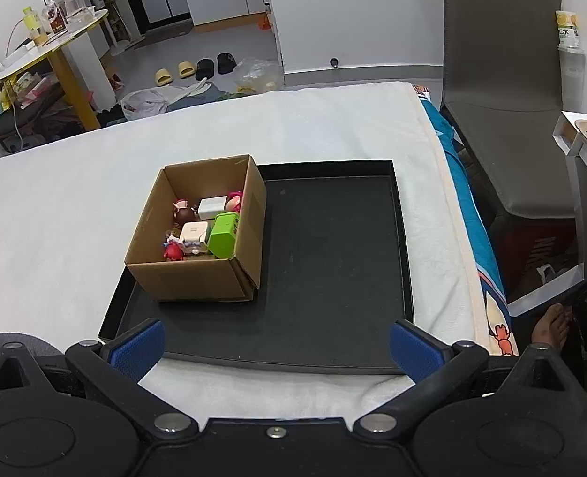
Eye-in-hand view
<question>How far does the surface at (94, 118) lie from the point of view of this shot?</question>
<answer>127.5 cm</answer>
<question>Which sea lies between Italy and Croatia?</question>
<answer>The Adriatic Sea</answer>
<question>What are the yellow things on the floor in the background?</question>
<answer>They are a pair of yellow slippers.</answer>
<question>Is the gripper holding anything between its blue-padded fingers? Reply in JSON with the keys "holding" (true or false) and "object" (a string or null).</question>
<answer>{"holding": false, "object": null}</answer>
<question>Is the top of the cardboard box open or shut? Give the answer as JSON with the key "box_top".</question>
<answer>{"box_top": "open"}</answer>
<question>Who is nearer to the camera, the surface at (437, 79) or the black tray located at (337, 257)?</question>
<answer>the black tray located at (337, 257)</answer>
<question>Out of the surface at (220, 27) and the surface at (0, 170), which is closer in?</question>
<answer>the surface at (0, 170)</answer>
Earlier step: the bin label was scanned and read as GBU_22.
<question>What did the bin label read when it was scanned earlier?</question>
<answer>The bin label read GBU_22.</answer>
